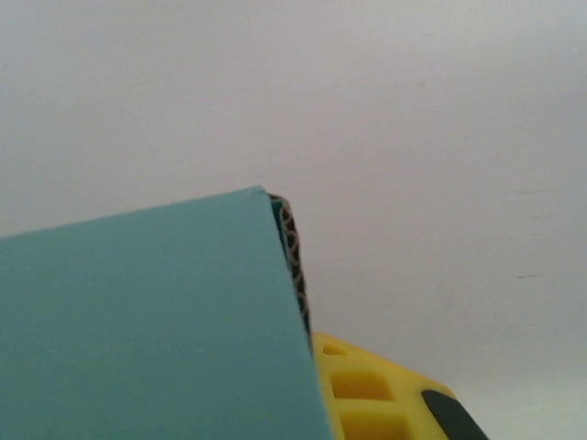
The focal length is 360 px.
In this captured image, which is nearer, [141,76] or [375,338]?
[375,338]

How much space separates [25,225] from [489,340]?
0.594 ft

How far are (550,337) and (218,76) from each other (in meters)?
0.16

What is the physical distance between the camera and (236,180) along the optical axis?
5.58 inches

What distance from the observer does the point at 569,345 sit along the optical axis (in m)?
0.13

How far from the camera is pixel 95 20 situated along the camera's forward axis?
6.21 inches

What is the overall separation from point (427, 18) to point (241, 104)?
0.09m

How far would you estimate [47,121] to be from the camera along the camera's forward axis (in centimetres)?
14.8

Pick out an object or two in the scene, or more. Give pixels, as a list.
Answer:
- teal panel (147,330)

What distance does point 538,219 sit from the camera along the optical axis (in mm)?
137

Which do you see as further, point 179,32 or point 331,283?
point 179,32

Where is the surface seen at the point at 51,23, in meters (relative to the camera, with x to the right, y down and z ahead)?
(-0.108, -0.087, 0.158)

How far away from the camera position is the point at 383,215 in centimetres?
13.8

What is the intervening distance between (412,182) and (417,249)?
0.03m

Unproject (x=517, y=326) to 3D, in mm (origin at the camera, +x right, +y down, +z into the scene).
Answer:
(81, 39, 129)

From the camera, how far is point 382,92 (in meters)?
0.15

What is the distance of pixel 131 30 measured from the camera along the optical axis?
15.7 cm
